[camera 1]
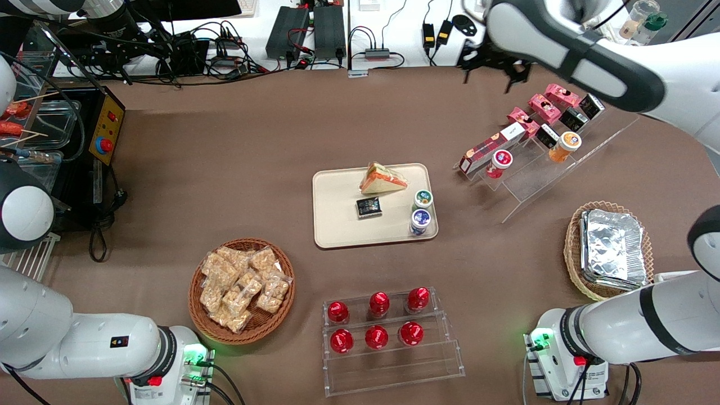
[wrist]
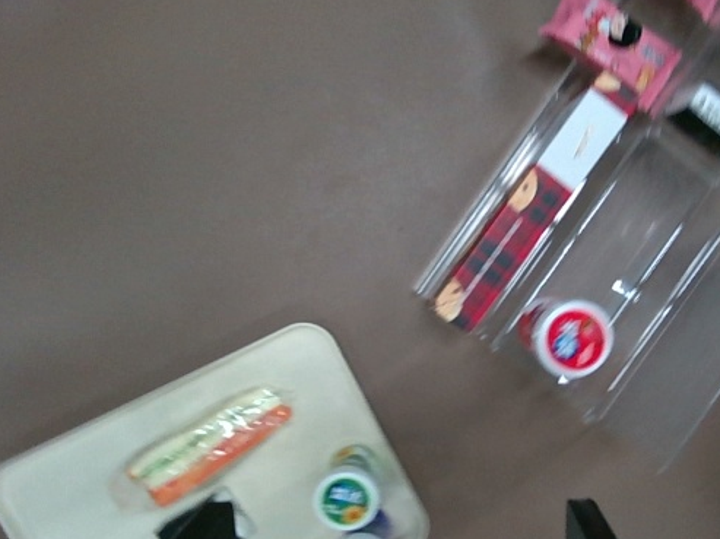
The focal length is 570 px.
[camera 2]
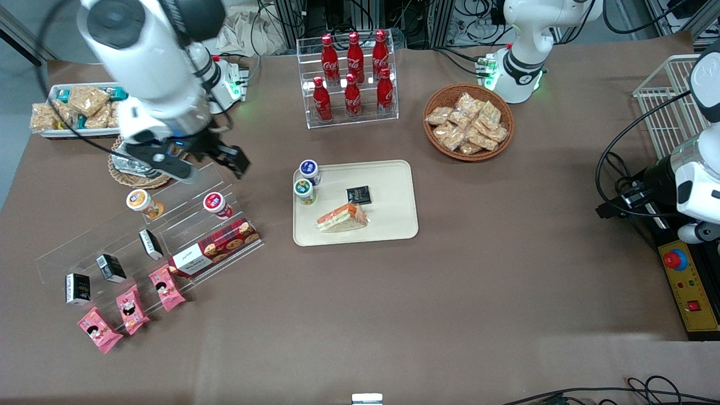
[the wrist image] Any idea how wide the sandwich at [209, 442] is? 4.8 cm
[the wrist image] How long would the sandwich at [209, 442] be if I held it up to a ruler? 14.4 cm
